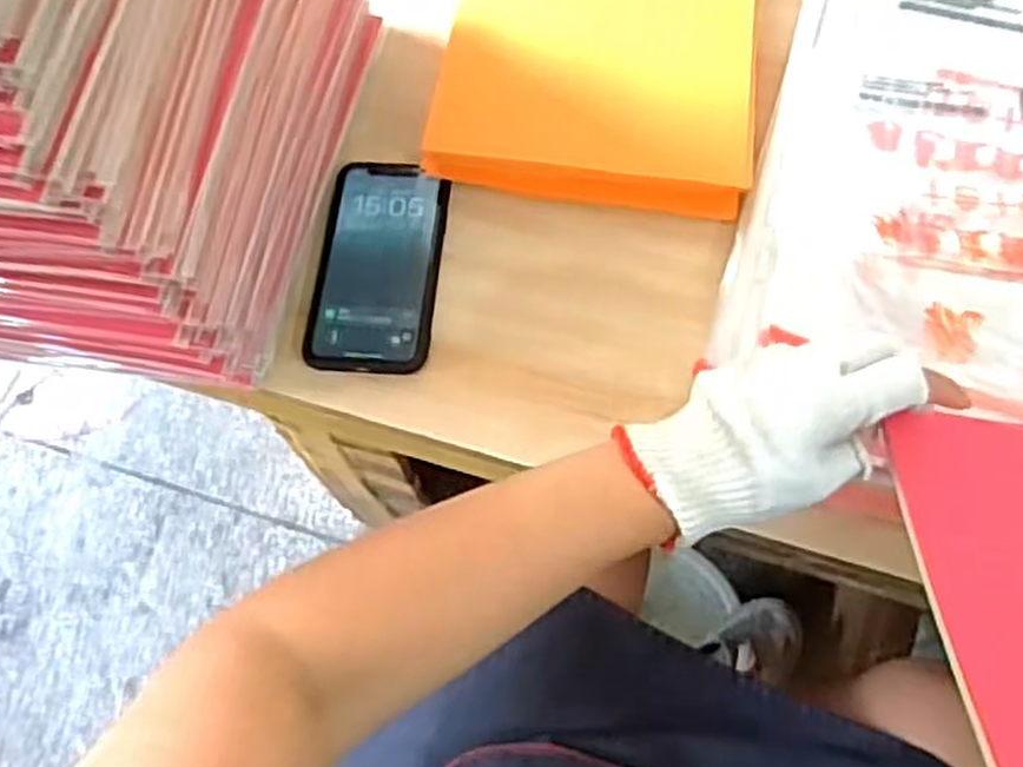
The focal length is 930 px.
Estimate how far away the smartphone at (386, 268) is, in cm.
60.0
